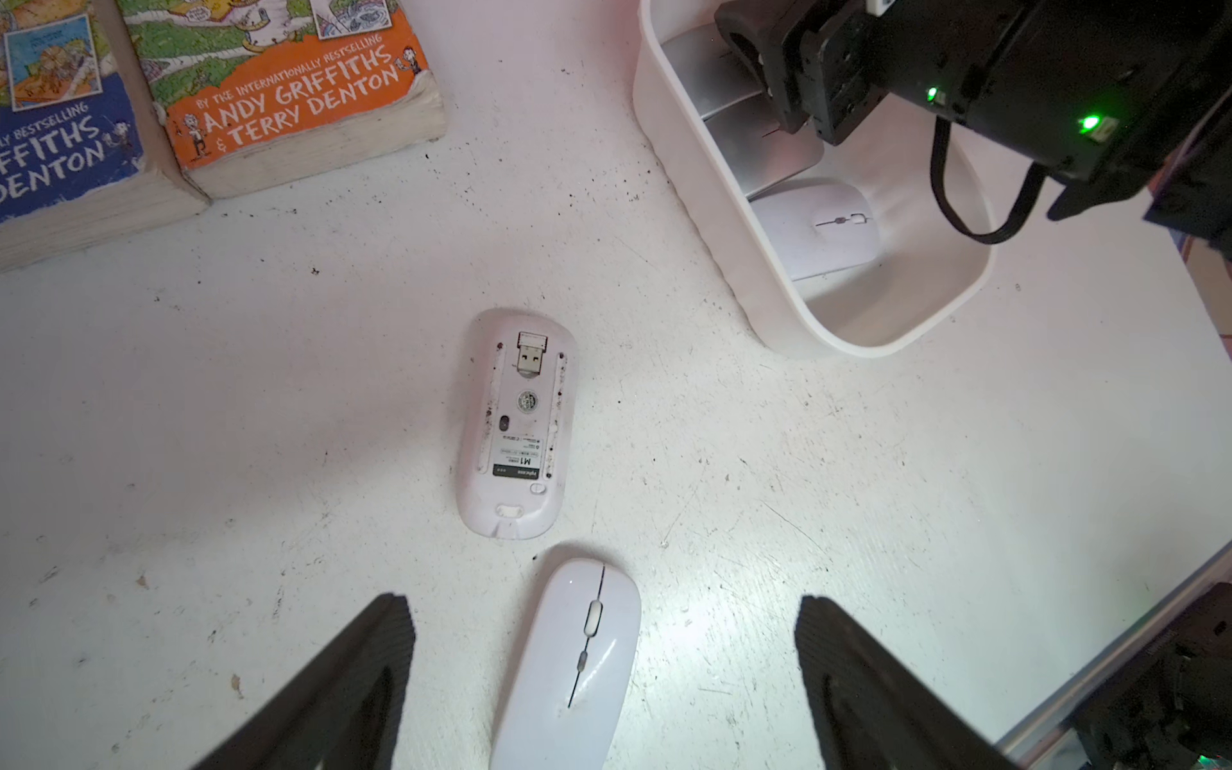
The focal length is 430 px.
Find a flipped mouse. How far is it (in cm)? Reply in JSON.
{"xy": [518, 423], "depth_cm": 22.5}
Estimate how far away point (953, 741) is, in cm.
6.2
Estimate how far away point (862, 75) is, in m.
0.216
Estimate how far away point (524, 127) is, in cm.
28.0
